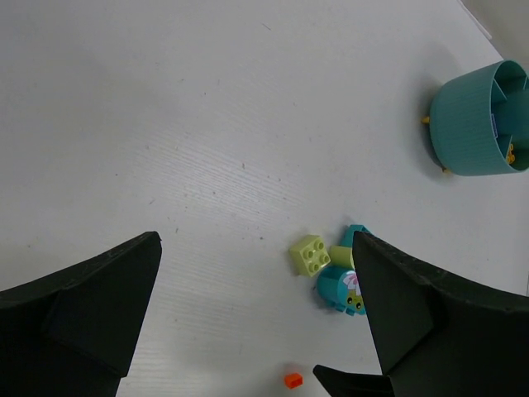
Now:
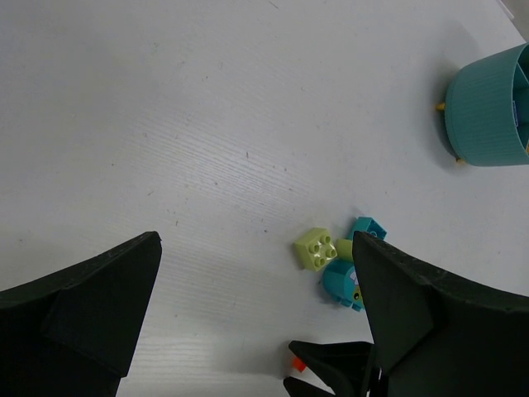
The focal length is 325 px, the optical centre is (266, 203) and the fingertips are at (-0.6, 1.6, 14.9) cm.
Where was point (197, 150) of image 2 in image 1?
[196, 161]
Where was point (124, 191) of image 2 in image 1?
[126, 199]
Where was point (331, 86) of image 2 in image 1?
[322, 101]
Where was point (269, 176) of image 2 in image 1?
[264, 186]
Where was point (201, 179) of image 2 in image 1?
[199, 188]
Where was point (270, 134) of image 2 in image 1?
[265, 146]
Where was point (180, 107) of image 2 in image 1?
[179, 121]
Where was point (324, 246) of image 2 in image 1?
[318, 252]
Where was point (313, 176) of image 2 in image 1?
[306, 186]
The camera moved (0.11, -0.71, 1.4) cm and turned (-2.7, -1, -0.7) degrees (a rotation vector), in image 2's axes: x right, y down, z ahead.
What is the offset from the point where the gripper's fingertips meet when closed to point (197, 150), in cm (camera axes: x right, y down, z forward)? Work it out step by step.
Match in image 1: (196, 161)
Lens distortion: small
Corrected for the turn = (196, 161) rotated by (2.7, 1, 0.7) degrees = (202, 145)
Disparity in x = 202 − 197 = 5 px, too small to triangulate
Depth ≈ 27.3 cm
Right of the camera = (x − centre x) × depth ÷ focal length = (197 − 266) × 27.3 ÷ 325 = -5.8 cm
Down from the camera = (y − centre y) × depth ÷ focal length = (150 − 203) × 27.3 ÷ 325 = -4.5 cm
Offset = (right, down, depth) − fingertips = (-5.8, -4.5, 27.3) − (-0.6, 1.6, 14.9) = (-5.2, -6.1, 12.4) cm
Between the fingers? no
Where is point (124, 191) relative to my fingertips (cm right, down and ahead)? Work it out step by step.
Match in image 1: (126, 199)
Lens distortion: small
Corrected for the turn = (126, 199) rotated by (2.7, 1, 0.7) degrees = (133, 182)
Disparity in x = 133 − 124 = 9 px, too small to triangulate
Depth ≈ 24.4 cm
Right of the camera = (x − centre x) × depth ÷ focal length = (124 − 266) × 24.4 ÷ 325 = -10.7 cm
Down from the camera = (y − centre y) × depth ÷ focal length = (191 − 203) × 24.4 ÷ 325 = -0.9 cm
Offset = (right, down, depth) − fingertips = (-10.7, -0.9, 24.4) − (-0.6, 1.6, 14.9) = (-10.1, -2.5, 9.5) cm
Between the fingers? no
